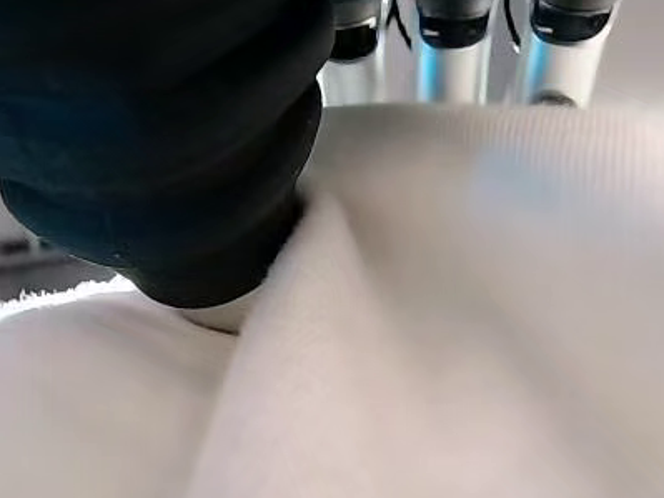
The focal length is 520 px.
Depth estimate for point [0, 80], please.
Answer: 0.049 meters
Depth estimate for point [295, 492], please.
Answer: 0.080 meters
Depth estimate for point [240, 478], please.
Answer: 0.082 meters
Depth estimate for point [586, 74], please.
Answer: 0.106 meters
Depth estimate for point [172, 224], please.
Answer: 0.079 meters
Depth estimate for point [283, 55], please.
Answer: 0.065 meters
